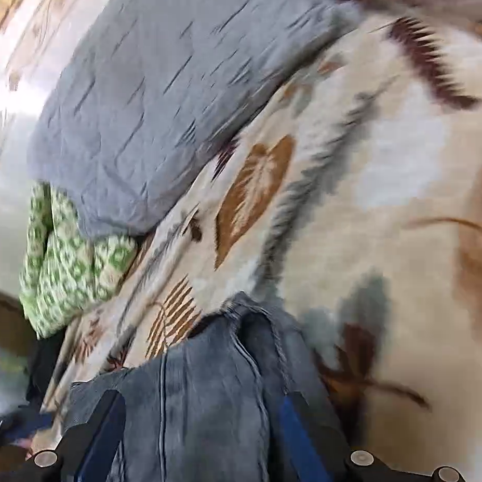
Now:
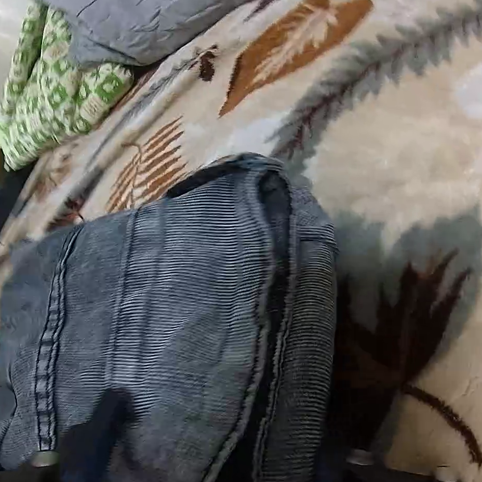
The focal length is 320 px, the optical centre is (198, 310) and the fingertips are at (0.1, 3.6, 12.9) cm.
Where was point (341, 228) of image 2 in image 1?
[304, 321]
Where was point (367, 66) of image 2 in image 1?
[300, 199]
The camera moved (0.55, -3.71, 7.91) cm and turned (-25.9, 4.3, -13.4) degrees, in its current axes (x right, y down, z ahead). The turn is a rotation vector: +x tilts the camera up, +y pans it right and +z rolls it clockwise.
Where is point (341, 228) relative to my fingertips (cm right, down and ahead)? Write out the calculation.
In image 1: (304, 321)
Lens distortion: too large to triangulate
Depth ≈ 12.3 cm
Right of the camera ≈ 6.1 cm
Down from the camera ≈ -3.5 cm
Offset = (right, down, depth) - fingertips = (6.1, -3.5, 12.3) - (0.1, 3.6, 12.9) = (6.0, -7.1, -0.6) cm
Between the fingers? no
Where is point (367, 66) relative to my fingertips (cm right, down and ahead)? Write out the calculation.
In image 1: (300, 199)
Lens distortion: too large to triangulate
Depth ≈ 13.2 cm
Right of the camera ≈ 10.4 cm
Down from the camera ≈ -15.0 cm
Offset = (right, down, depth) - fingertips = (10.4, -15.0, 13.2) - (0.1, 3.6, 12.9) = (10.3, -18.6, 0.3) cm
Between the fingers? no
